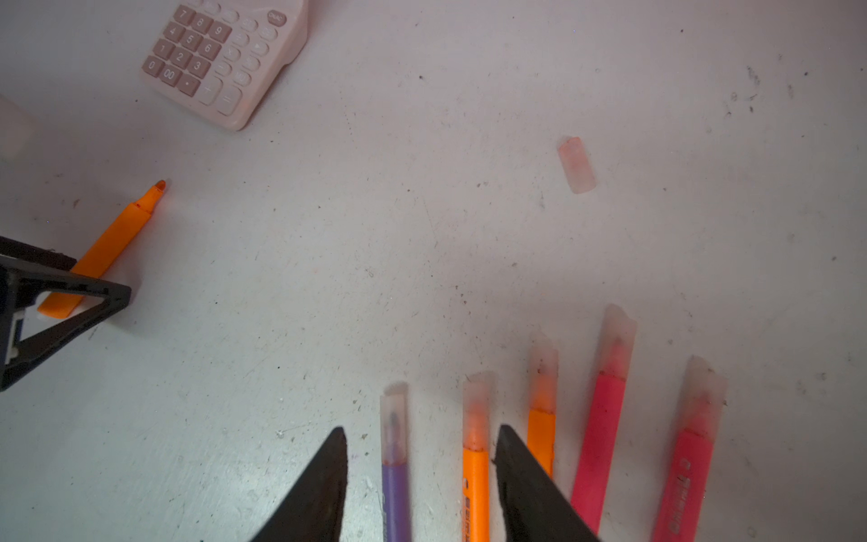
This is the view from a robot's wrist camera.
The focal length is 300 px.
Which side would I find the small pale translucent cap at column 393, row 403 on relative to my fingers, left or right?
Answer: Left.
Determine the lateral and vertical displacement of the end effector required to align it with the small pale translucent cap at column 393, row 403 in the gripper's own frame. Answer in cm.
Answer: 1.3 cm left; 7.0 cm down.
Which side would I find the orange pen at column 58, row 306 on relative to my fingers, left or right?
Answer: Left.
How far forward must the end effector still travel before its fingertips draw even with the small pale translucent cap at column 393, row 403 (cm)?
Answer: 7.5 cm.
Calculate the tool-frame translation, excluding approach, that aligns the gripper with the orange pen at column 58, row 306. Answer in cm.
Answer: 24.1 cm left; 2.6 cm down.
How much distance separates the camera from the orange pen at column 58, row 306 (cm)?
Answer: 20.6 cm.
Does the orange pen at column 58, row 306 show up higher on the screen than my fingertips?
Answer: Yes.
